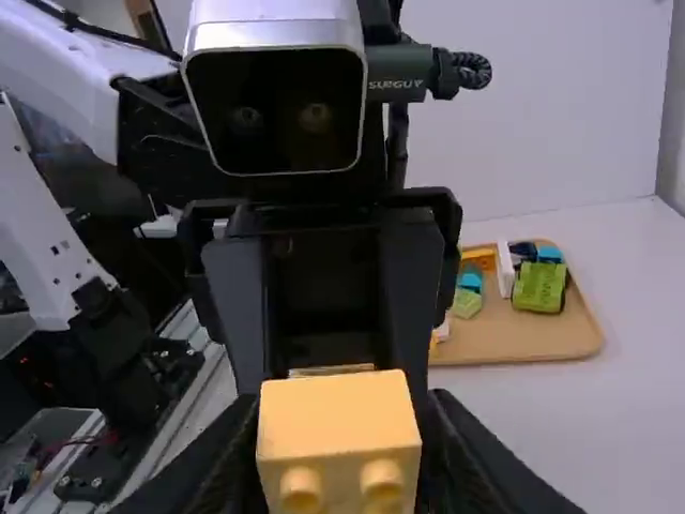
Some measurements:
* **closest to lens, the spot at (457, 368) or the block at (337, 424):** the block at (337, 424)
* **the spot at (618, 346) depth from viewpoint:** 454 mm
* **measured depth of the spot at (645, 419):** 374 mm
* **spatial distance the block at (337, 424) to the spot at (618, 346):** 482 mm
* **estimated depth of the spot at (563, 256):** 627 mm
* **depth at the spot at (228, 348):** 112 mm
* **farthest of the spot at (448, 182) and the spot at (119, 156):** the spot at (448, 182)
